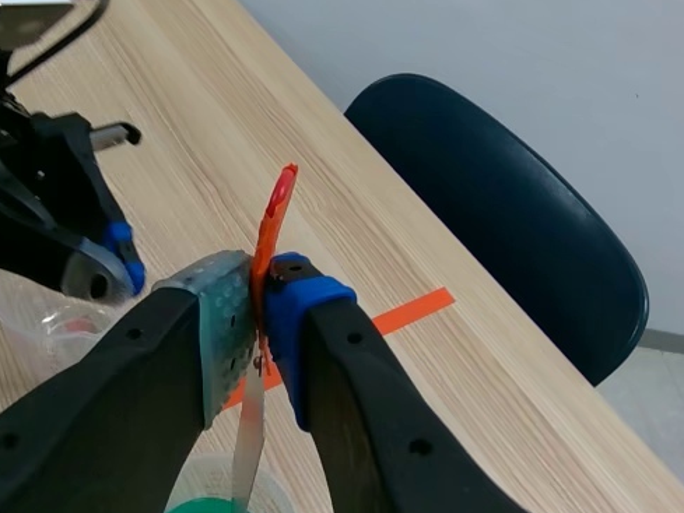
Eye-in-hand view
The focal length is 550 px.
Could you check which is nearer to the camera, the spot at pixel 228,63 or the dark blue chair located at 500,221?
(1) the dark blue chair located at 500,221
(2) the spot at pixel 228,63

1

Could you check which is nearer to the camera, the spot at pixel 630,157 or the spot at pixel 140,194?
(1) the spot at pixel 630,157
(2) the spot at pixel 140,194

2

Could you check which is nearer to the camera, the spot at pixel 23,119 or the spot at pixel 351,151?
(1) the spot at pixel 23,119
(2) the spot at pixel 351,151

1

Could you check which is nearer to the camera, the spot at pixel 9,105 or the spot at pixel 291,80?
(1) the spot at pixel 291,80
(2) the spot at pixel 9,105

2

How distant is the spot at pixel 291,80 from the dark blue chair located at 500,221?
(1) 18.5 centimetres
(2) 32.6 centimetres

2

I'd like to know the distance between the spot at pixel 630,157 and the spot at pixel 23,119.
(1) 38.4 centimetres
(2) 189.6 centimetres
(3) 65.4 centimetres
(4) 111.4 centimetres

4

